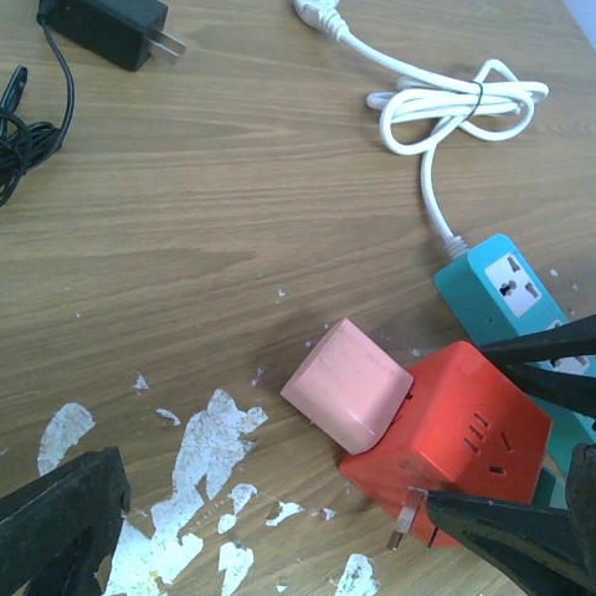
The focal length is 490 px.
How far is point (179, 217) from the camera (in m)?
0.235
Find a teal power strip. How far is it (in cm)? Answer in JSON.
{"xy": [496, 294], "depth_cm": 27.6}
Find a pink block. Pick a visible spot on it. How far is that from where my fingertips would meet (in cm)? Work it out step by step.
Where the fingertips would meet: pixel (347, 477), depth ≈ 9.5 cm
Pink block: pixel (349, 388), depth ≈ 20.0 cm
Ahead = object depth - fingertip depth = 20.0 - 9.5 = 10.5 cm
Right of the fingertips ≈ 0.2 cm
Down from the fingertips ≈ 0.1 cm
Distance = sqrt(ahead^2 + right^2 + down^2) = sqrt(10.5^2 + 0.2^2 + 0.1^2) = 10.5 cm
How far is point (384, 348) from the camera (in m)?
0.262
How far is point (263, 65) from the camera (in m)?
0.310
